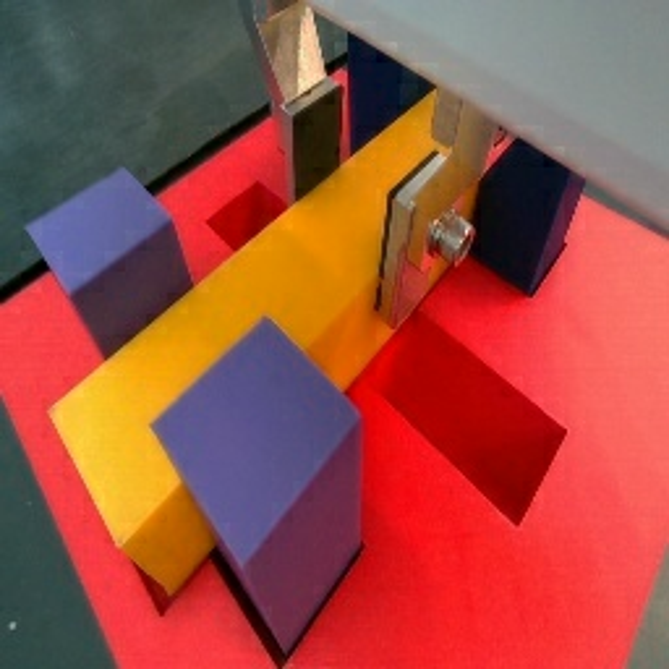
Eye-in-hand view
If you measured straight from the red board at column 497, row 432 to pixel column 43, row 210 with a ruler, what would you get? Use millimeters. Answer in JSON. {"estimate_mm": 289}
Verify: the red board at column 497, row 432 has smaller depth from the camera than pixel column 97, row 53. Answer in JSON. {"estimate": true}
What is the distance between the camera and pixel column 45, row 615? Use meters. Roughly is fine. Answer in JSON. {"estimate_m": 0.17}
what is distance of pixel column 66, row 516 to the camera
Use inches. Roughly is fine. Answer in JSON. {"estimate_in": 5}
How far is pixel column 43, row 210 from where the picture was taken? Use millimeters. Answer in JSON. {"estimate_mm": 266}
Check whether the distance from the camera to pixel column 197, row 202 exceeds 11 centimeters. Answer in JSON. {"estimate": true}
